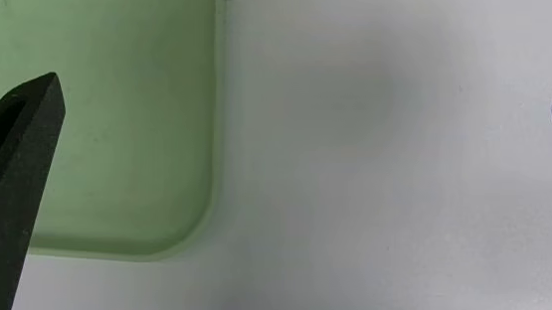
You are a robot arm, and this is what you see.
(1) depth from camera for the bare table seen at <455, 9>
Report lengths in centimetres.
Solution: 25.3 cm
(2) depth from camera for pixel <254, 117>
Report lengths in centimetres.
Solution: 26.9 cm
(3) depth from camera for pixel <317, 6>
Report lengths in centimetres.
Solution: 26.4 cm
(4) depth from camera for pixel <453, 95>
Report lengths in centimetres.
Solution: 25.3 cm
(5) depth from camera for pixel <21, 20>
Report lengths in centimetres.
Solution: 28.9 cm
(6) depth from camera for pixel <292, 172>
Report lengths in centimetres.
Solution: 26.6 cm
